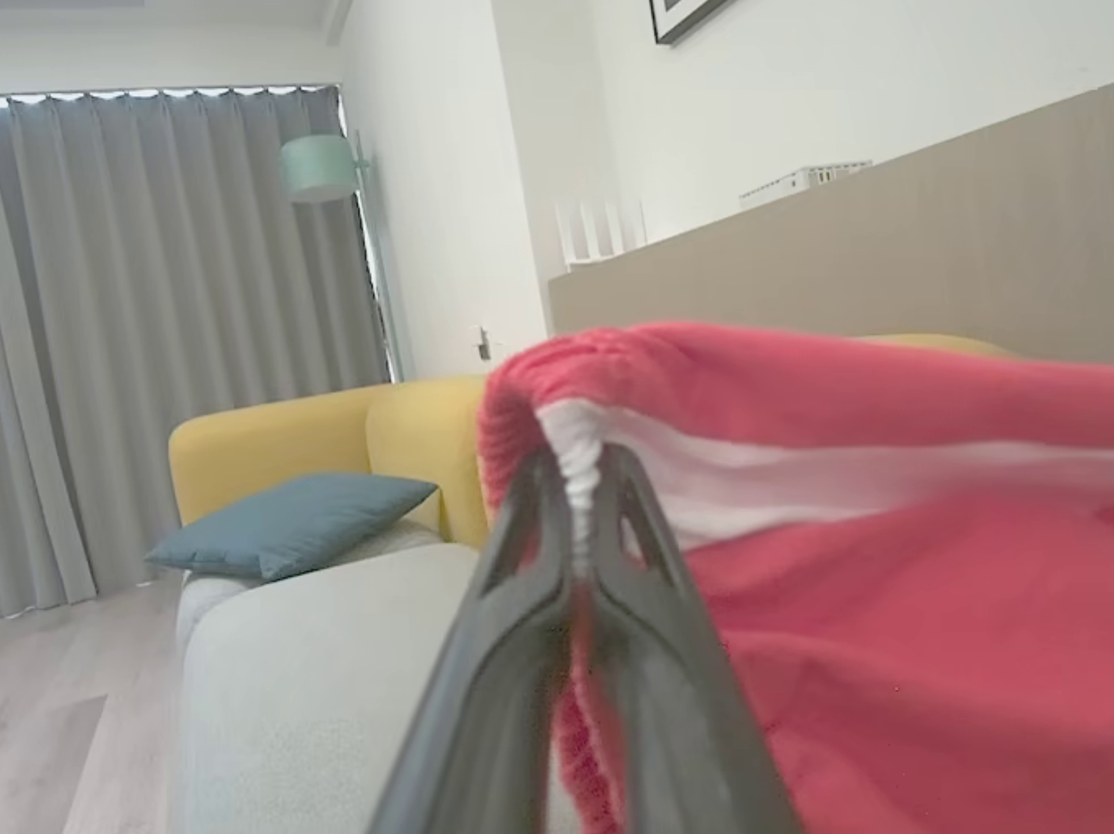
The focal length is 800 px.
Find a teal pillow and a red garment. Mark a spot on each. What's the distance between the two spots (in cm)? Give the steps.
Teal pillow: pixel (293, 525), depth ≈ 168.4 cm
Red garment: pixel (1078, 574), depth ≈ 12.7 cm
Gap in the image plane ≈ 71.4 cm
Depth gap = 168.4 − 12.7 = 155.7 cm
Straight-line distance = √(gap in the image plane² + depth gap²) = √(71.4² + 155.7²) = 171.3 cm
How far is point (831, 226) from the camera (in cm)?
110.2
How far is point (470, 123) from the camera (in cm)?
226.7
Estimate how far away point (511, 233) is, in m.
2.131
